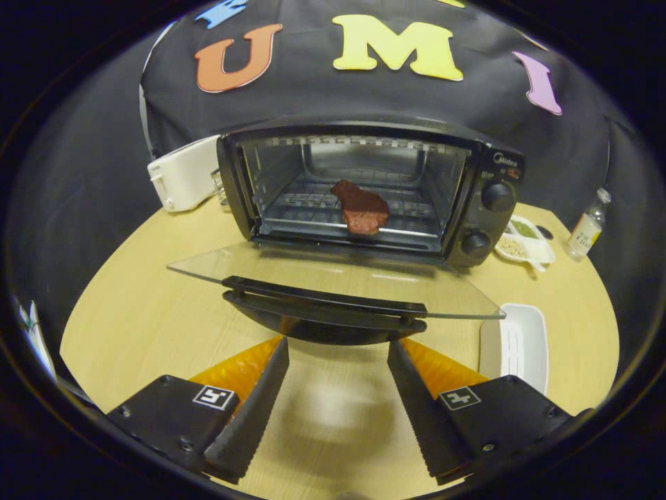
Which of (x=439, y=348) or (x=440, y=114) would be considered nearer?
(x=439, y=348)

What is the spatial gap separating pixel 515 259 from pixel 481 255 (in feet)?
0.414

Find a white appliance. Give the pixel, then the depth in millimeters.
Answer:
(186,173), 395 millimeters

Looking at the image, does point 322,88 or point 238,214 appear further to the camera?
point 322,88

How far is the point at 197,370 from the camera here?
17.4 cm

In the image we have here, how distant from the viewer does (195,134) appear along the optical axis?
567mm

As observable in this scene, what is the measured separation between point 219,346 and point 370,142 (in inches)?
11.54

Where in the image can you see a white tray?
[519,344]

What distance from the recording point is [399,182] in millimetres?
416

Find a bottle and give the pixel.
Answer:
[587, 226]

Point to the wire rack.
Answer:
(307, 217)

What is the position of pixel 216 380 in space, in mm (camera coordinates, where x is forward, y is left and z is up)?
(80, 58, -73)

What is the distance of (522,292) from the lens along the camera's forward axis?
23.1cm

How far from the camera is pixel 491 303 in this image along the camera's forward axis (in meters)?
0.227

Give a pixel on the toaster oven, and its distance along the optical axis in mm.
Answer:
(488, 229), 212 mm

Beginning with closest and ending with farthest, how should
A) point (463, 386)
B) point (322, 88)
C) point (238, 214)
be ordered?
point (463, 386) → point (238, 214) → point (322, 88)

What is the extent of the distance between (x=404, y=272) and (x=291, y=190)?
0.248 m

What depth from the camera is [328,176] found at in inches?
17.24

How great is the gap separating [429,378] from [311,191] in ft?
1.194

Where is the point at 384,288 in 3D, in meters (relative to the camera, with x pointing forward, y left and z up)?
(0.266, -0.063, -0.054)

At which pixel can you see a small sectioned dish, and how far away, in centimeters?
[526,239], 30.0 centimeters

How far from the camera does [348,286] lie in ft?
0.895

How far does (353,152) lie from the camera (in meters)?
0.412
